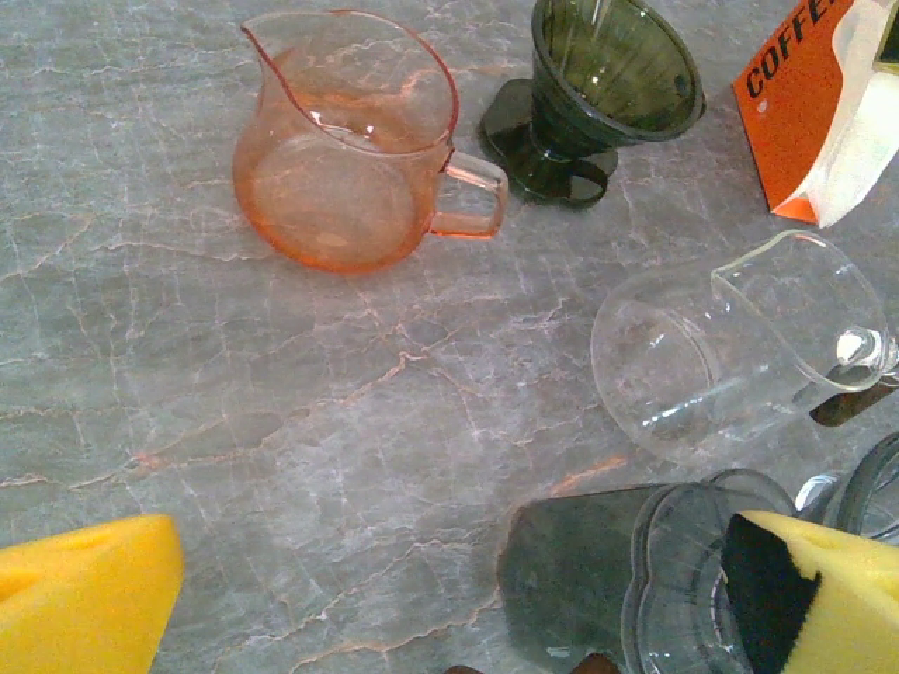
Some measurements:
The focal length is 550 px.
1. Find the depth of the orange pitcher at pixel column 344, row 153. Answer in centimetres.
About 23.0 centimetres
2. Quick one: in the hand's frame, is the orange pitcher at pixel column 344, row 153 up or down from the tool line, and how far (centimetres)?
4.1 centimetres up
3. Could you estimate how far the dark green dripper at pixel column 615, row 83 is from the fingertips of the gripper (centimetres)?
About 32.3 centimetres
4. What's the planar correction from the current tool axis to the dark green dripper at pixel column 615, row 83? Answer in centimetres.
10.0 centimetres right, 6.6 centimetres up
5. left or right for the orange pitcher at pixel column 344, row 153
Left
